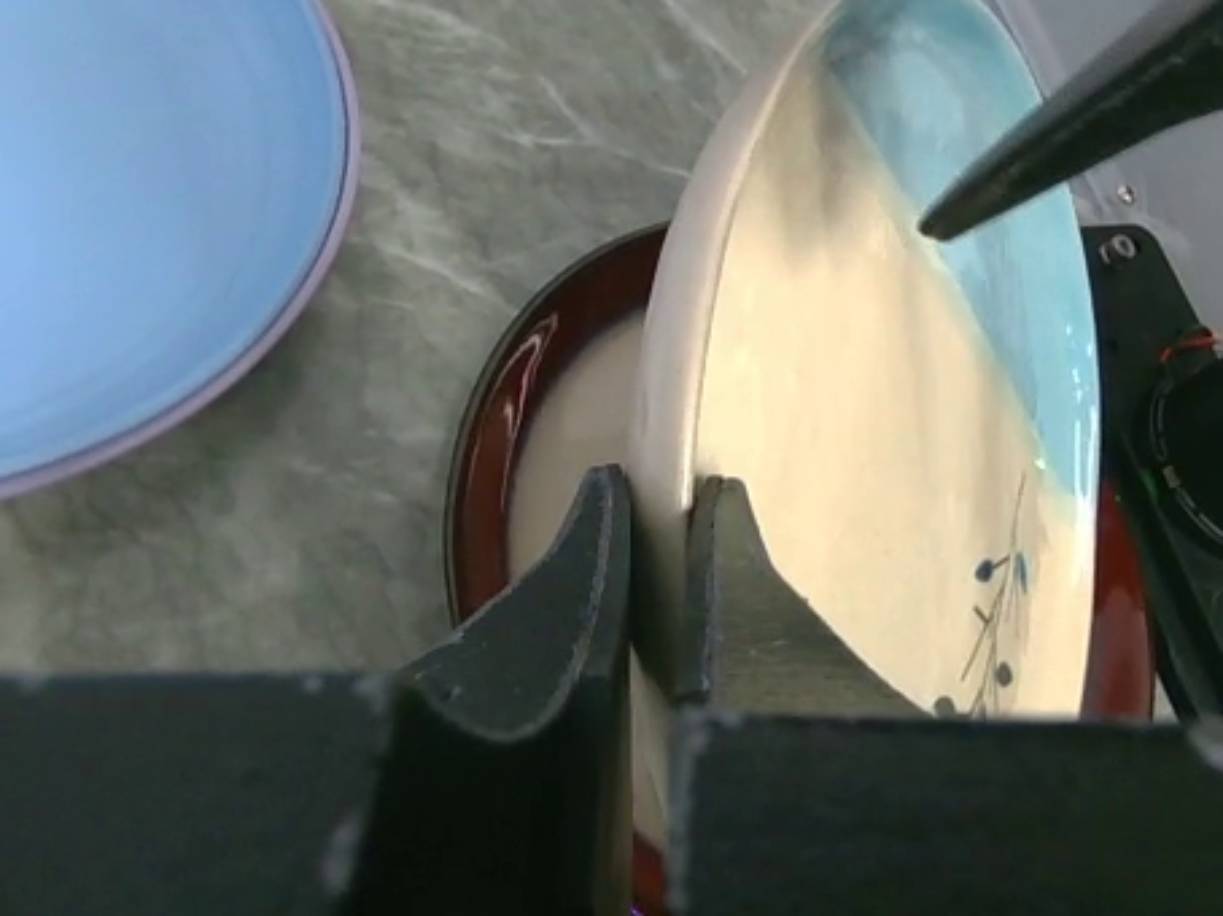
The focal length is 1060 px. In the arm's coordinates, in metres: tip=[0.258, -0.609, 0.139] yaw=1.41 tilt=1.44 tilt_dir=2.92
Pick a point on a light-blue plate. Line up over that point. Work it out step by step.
Light-blue plate: at (114, 122)
Going straight down, the gripper lands at: (504, 691)
Error right in the image ≈ -0.113 m
Error up in the image ≈ 0.116 m
Image right, in the arm's axes = (cos(yaw), sin(yaw)) = (cos(1.41), sin(1.41)) = (0.160, 0.987)
Image up, in the arm's axes = (-sin(yaw), cos(yaw)) = (-0.987, 0.160)
Move = error right * image right + error up * image up = -0.113 * (0.160, 0.987) + 0.116 * (-0.987, 0.160) = (-0.133, -0.093) m
Goal = tip + move = (0.258, -0.609) + (-0.133, -0.093) = (0.125, -0.702) m
Distance to move = sqrt((-0.133)^2 + (-0.093)^2) = 0.162 m
Lined up before the move (within 0.02 m)? 0.162 >= 0.02, so no
